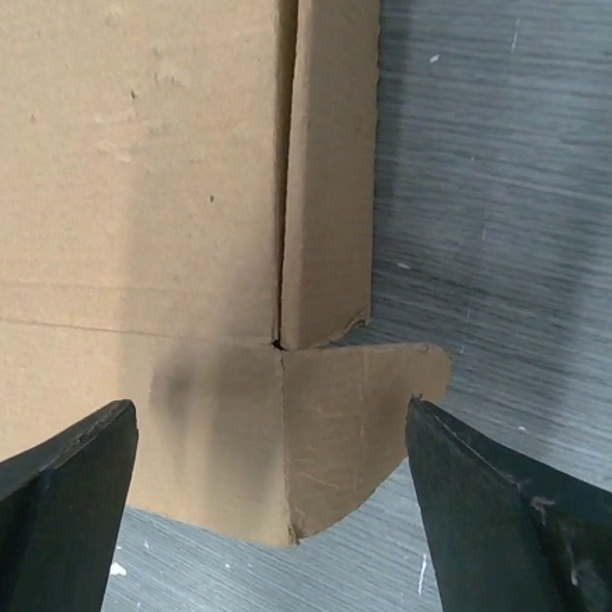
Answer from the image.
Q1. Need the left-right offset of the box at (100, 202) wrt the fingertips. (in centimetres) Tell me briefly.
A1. It's 4.7 cm left.

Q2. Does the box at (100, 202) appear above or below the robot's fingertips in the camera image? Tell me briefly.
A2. The box at (100, 202) appears above the robot's fingertips in the camera image.

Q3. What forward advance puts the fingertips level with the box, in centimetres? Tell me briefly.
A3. 4.8 cm forward.

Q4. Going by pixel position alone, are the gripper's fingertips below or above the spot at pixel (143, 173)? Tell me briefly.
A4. In the shot, the gripper's fingertips are below the spot at pixel (143, 173).

